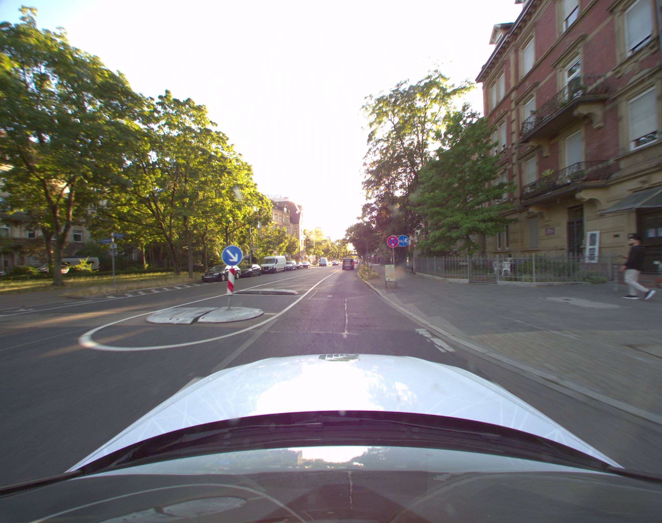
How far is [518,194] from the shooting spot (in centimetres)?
1615

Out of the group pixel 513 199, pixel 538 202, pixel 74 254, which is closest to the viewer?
pixel 538 202

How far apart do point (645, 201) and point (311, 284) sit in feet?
52.2

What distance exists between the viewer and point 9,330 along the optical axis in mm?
6424

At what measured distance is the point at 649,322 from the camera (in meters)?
5.09

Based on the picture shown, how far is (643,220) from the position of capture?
30.8 feet

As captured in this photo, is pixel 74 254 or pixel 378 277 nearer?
pixel 378 277

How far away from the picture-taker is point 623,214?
9.90 m

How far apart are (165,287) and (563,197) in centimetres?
2461

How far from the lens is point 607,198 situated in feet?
34.4

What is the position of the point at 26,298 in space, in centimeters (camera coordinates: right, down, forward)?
(-1571, 195, 1258)

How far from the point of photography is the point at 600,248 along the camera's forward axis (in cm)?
1090

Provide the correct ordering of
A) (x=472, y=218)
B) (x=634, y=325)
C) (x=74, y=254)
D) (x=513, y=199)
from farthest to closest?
(x=74, y=254) > (x=513, y=199) > (x=472, y=218) > (x=634, y=325)

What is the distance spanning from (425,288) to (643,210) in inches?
328

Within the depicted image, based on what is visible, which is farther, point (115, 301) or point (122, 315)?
point (115, 301)

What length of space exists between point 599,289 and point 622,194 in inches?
163

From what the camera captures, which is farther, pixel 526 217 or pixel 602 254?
pixel 526 217

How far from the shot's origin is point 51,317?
8.05 metres

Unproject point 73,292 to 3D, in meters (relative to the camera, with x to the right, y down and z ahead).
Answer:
(-15.67, 1.91, 14.79)

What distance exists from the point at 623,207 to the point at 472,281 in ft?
19.3

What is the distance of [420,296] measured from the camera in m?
10.3

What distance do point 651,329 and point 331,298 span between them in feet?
28.7

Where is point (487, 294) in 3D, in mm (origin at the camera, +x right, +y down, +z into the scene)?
(5879, 1300, 9579)
